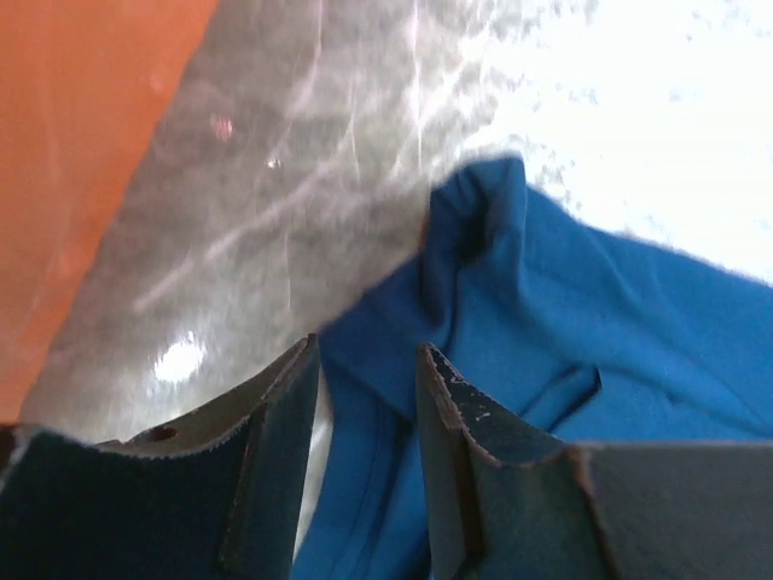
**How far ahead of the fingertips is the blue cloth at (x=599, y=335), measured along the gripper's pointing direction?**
roughly 2.3 centimetres

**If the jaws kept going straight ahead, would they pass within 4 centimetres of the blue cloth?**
no

